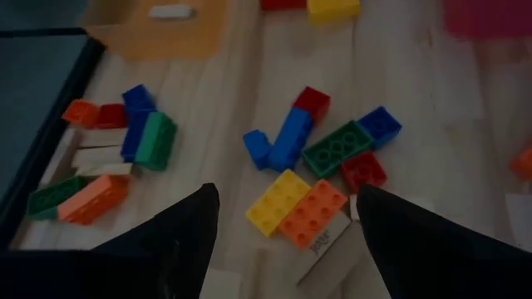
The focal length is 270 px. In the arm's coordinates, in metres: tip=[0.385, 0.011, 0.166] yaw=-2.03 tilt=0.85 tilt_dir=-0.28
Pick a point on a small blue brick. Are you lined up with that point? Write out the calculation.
Small blue brick: at (291, 140)
Going straight down, the gripper lands at: (312, 249)
Gap right in the picture ≈ -0.013 m
Gap up in the picture ≈ 0.103 m
Picture right, in the arm's axes = (cos(yaw), sin(yaw)) = (cos(-2.03), sin(-2.03)) = (-0.443, -0.896)
Picture up, in the arm's axes = (-sin(yaw), cos(yaw)) = (0.896, -0.443)
Move = gap right × picture right + gap up × picture up = -0.013 × (-0.443, -0.896) + 0.103 × (0.896, -0.443) = (0.098, -0.034) m
Goal = tip + move = (0.385, 0.011) + (0.098, -0.034) = (0.483, -0.023) m
Distance to move = √(0.098² + (-0.034)²) = 0.104 m
Lined up (within 0.02 m)? 0.104 ≥ 0.02, so no
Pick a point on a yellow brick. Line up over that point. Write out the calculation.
Yellow brick: at (267, 213)
Going straight down, the gripper lands at: (312, 249)
Gap right in the picture ≈ -0.041 m
Gap up in the picture ≈ 0.035 m
Picture right, in the arm's axes = (cos(yaw), sin(yaw)) = (cos(-2.03), sin(-2.03)) = (-0.443, -0.896)
Picture up, in the arm's axes = (-sin(yaw), cos(yaw)) = (0.896, -0.443)
Move = gap right × picture right + gap up × picture up = -0.041 × (-0.443, -0.896) + 0.035 × (0.896, -0.443) = (0.050, 0.021) m
Goal = tip + move = (0.385, 0.011) + (0.050, 0.021) = (0.435, 0.032) m
Distance to move = √(0.050² + 0.021²) = 0.054 m
Already lined up (within 0.02 m)? 0.054 ≥ 0.02, so no
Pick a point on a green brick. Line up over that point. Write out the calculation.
Green brick: at (350, 140)
Going straight down, the gripper lands at: (312, 249)
Gap right in the picture ≈ 0.046 m
Gap up in the picture ≈ 0.104 m
Picture right, in the arm's axes = (cos(yaw), sin(yaw)) = (cos(-2.03), sin(-2.03)) = (-0.443, -0.896)
Picture up, in the arm's axes = (-sin(yaw), cos(yaw)) = (0.896, -0.443)
Move = gap right × picture right + gap up × picture up = 0.046 × (-0.443, -0.896) + 0.104 × (0.896, -0.443) = (0.073, -0.087) m
Goal = tip + move = (0.385, 0.011) + (0.073, -0.087) = (0.458, -0.076) m
Distance to move = √(0.073² + (-0.087)²) = 0.114 m
Already lined up (within 0.02 m)? 0.114 ≥ 0.02, so no
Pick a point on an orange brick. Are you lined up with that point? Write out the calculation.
Orange brick: at (307, 219)
Going straight down, the gripper lands at: (312, 249)
Gap right in the picture ≈ -0.002 m
Gap up in the picture ≈ 0.027 m
Picture right, in the arm's axes = (cos(yaw), sin(yaw)) = (cos(-2.03), sin(-2.03)) = (-0.443, -0.896)
Picture up, in the arm's axes = (-sin(yaw), cos(yaw)) = (0.896, -0.443)
Move = gap right × picture right + gap up × picture up = -0.002 × (-0.443, -0.896) + 0.027 × (0.896, -0.443) = (0.025, -0.010) m
Goal = tip + move = (0.385, 0.011) + (0.025, -0.010) = (0.410, 0.001) m
Distance to move = √(0.025² + (-0.010)²) = 0.027 m
Lined up (within 0.02 m)? 0.027 ≥ 0.02, so no
